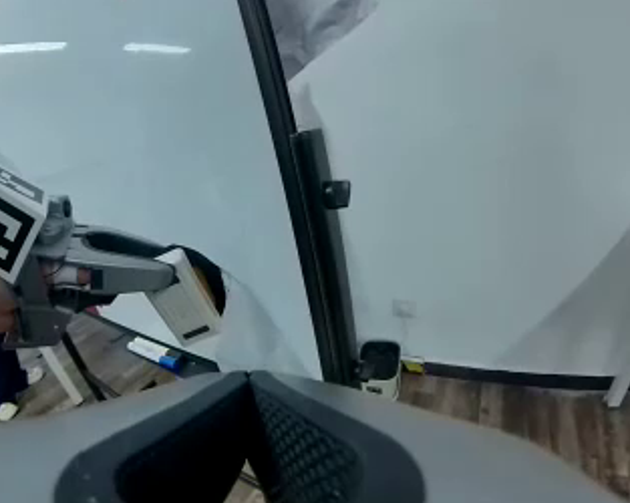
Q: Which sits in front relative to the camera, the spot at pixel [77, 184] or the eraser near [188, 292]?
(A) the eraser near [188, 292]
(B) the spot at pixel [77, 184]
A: A
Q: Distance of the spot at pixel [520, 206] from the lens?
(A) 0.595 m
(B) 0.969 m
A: B
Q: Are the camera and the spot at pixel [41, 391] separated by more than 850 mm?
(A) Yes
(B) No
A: A
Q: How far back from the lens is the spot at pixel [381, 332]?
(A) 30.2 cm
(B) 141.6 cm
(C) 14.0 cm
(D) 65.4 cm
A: B
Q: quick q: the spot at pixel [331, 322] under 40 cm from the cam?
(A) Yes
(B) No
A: A
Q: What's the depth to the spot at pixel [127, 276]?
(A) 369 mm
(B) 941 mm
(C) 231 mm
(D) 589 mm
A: C
